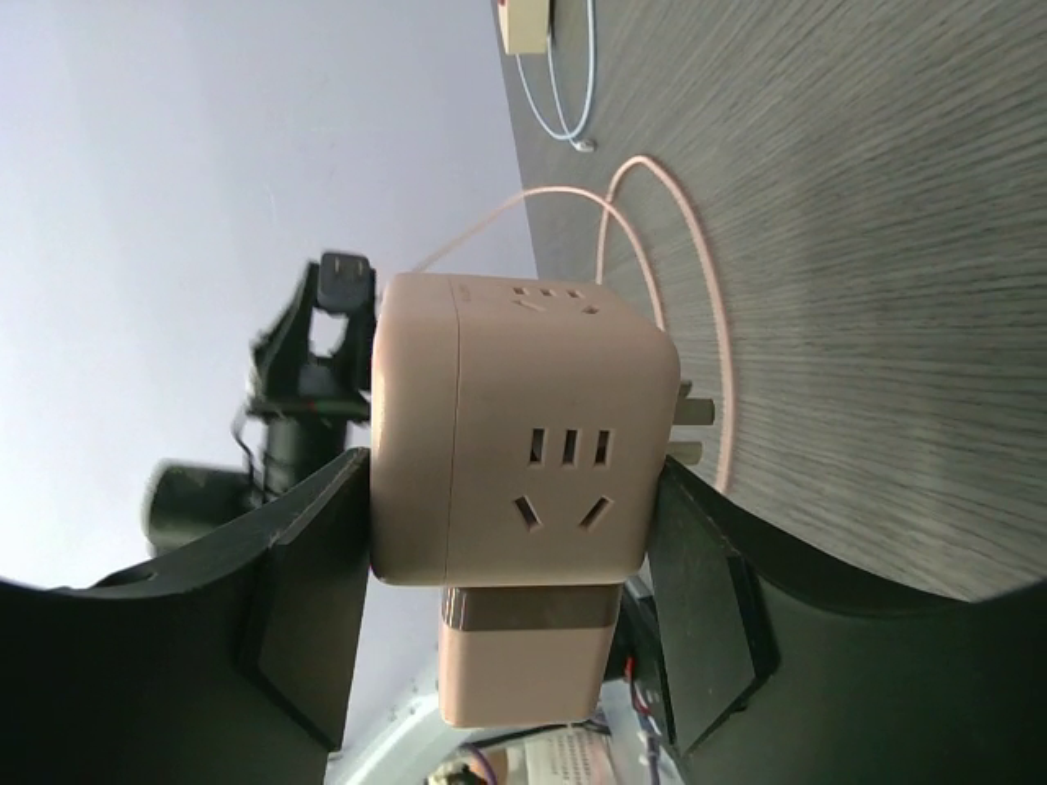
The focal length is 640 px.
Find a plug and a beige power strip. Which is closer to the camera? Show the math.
Plug: at (525, 396), depth ≈ 11.4 cm
Beige power strip: at (517, 33), depth ≈ 42.7 cm
Comparison: 11.4 < 42.7
Closer: plug
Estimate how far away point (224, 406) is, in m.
0.775
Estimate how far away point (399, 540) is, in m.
0.120
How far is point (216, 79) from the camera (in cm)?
73.9
